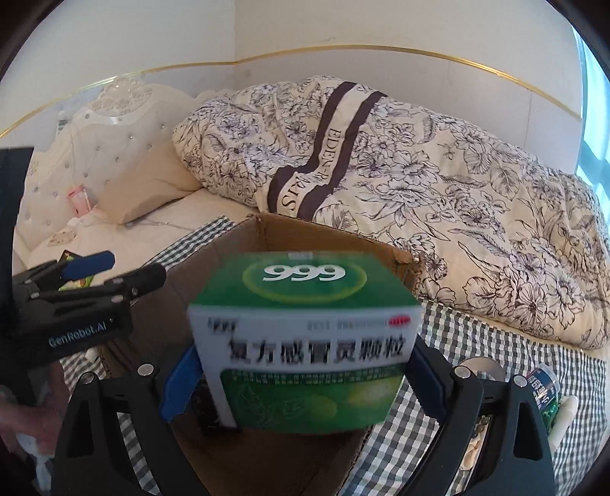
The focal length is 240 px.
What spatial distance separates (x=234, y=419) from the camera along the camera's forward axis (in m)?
0.092

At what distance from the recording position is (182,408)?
0.069 metres

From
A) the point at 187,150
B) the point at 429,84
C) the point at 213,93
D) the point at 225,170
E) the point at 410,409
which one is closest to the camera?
the point at 410,409

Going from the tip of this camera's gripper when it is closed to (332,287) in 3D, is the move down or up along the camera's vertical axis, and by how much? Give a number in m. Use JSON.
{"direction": "up", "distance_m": 0.024}

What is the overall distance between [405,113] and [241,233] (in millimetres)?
605

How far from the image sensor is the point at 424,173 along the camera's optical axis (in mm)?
514

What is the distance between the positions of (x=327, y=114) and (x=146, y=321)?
26.42 inches

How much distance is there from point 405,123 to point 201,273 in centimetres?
63.6

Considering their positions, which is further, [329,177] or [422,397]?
[329,177]

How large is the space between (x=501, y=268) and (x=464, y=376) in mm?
364

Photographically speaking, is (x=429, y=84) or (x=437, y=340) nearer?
(x=437, y=340)

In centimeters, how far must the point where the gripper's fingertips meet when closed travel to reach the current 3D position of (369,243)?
14.9

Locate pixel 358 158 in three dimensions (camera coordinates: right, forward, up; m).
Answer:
(0.143, 0.576, 0.259)

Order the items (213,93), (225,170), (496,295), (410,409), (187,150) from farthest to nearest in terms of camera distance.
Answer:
(213,93) > (187,150) > (225,170) > (496,295) > (410,409)

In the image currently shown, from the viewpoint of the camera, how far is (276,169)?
19.23 inches

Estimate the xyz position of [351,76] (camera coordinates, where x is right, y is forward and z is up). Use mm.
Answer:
(231, 892, 886)

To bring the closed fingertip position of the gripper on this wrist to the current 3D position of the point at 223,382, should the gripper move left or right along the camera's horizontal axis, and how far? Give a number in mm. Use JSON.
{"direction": "left", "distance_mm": 36}

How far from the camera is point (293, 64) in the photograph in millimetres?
993

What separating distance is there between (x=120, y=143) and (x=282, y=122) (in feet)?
2.621

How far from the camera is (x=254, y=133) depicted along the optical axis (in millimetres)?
650

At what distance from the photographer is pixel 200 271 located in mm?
253

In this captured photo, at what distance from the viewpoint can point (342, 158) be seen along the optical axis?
1.953ft

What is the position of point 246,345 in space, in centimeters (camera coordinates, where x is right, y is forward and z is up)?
(-2.2, 8.1, -3.3)

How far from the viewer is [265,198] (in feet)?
1.607

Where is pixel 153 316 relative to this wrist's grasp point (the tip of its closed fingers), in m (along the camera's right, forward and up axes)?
(-0.159, 0.074, -0.026)
